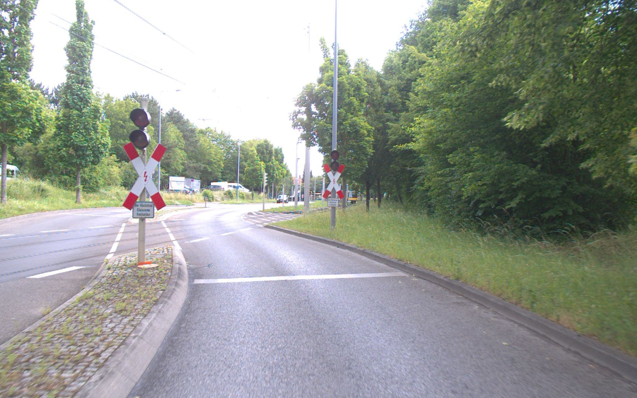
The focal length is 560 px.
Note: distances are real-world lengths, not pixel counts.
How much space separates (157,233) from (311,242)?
23.2 ft

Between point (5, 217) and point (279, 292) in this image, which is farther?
point (5, 217)

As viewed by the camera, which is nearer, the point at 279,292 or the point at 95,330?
the point at 95,330

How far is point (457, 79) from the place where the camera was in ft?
54.2

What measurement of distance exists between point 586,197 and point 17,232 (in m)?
18.5

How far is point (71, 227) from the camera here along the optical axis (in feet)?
74.2

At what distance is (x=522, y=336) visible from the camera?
6.11 meters

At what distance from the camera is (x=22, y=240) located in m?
17.4

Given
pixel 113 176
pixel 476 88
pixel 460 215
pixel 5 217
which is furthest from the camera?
pixel 113 176

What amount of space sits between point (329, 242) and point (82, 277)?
874 cm

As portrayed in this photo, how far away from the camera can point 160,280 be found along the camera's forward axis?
9.22m

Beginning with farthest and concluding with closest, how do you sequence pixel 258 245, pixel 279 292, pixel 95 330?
pixel 258 245 → pixel 279 292 → pixel 95 330

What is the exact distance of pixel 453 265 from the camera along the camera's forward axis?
9980mm

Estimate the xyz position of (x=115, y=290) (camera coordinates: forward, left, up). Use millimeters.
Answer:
(8120, 2931, -1260)

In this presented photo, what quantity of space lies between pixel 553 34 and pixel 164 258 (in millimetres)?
8444

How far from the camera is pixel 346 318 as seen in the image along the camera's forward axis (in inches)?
273

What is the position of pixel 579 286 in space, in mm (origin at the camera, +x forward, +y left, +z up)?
(8004, -3734, -1198)

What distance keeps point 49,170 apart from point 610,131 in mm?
48084

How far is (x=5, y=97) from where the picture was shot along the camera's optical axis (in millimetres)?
27472

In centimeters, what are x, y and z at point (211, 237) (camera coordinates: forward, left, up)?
(2007, 384, -131)

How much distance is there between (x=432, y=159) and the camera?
24745 millimetres

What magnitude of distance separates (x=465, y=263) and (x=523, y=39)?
15.0 ft

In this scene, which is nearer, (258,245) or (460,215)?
(258,245)
